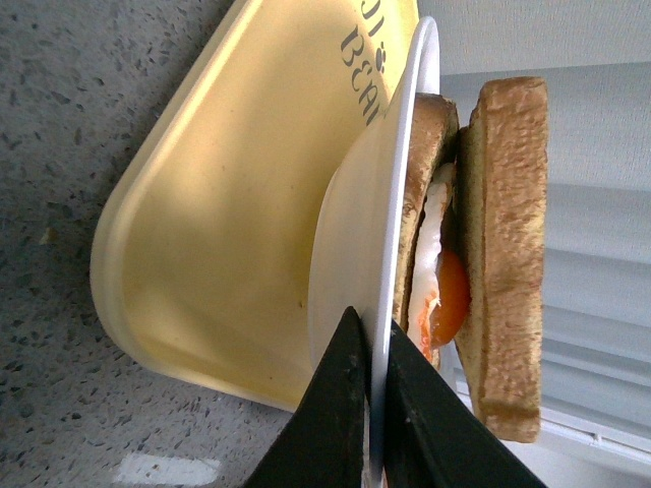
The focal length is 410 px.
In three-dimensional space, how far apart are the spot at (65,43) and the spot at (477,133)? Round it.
11 centimetres
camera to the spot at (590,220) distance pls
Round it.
35 centimetres
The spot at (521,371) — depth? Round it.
11 centimetres
